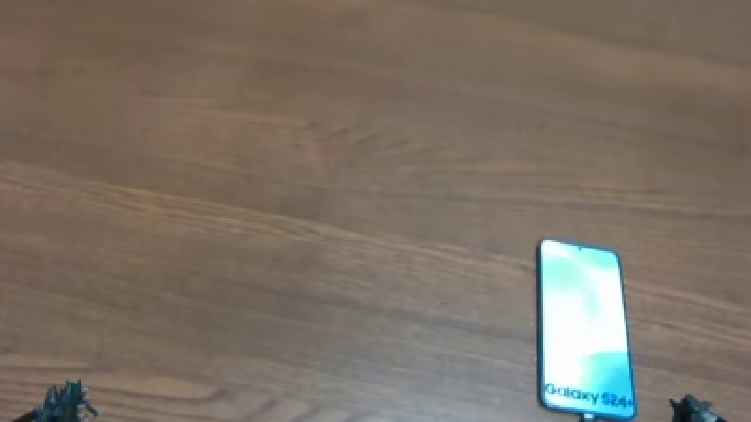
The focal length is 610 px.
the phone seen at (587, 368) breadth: 7.7 cm
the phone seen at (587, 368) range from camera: 48.3 cm
